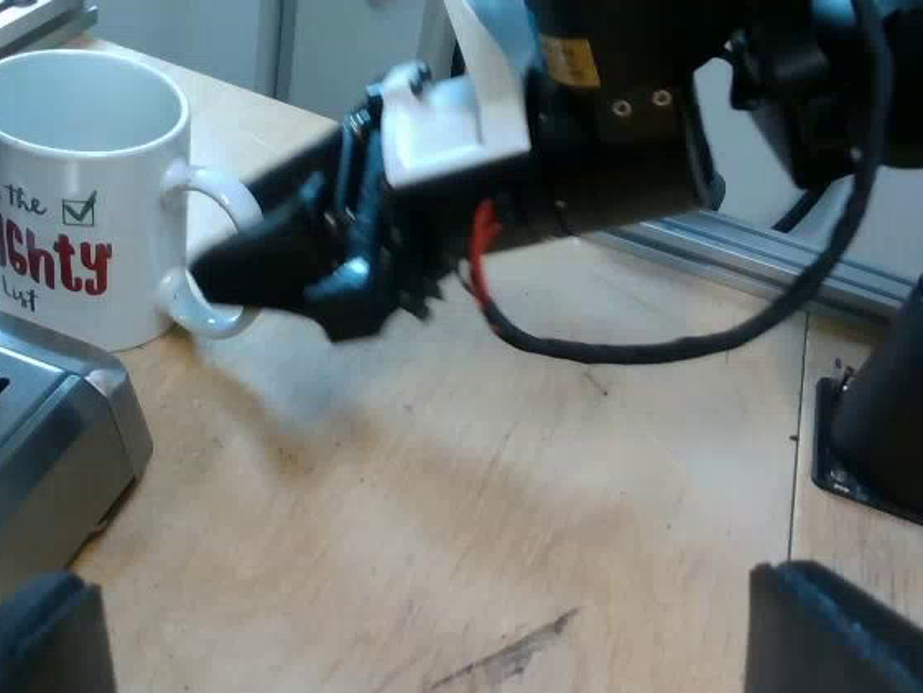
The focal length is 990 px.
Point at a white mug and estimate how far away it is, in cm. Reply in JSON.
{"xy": [79, 139], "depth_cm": 42.3}
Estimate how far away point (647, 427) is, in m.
0.448
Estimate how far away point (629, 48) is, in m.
0.280
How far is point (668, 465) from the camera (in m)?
0.432
